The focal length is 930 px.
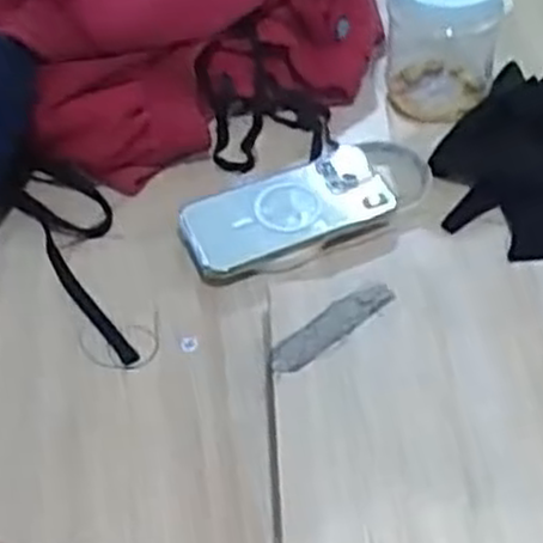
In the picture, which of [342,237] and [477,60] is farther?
[477,60]

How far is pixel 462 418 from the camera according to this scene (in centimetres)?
57.6

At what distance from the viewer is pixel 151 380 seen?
65.9cm

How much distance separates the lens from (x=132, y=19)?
74.7 cm

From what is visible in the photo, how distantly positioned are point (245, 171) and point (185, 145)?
5.4 centimetres

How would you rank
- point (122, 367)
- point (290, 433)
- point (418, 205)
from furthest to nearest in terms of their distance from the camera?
point (418, 205), point (122, 367), point (290, 433)

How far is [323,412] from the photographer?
23.28 inches

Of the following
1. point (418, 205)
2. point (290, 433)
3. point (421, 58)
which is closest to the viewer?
point (290, 433)

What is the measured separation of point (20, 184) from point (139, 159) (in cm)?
9.3

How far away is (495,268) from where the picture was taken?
0.667m

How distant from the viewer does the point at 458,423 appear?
574mm

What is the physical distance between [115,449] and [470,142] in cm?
37.9

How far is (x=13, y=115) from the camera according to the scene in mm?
725

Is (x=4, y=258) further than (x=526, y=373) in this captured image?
Yes

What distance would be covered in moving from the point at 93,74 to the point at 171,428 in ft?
0.935

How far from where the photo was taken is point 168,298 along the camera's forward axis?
71.3 cm

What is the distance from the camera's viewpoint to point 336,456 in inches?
22.49

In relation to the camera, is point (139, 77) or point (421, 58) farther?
point (421, 58)

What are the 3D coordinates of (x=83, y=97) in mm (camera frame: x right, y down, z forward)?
(-146, -136, 743)

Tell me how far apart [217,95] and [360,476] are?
37.2cm

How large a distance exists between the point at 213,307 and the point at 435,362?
0.184m

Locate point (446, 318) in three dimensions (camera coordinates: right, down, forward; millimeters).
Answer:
(120, 33, 633)

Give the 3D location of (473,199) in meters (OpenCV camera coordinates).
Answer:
(0.163, -0.059, 0.744)
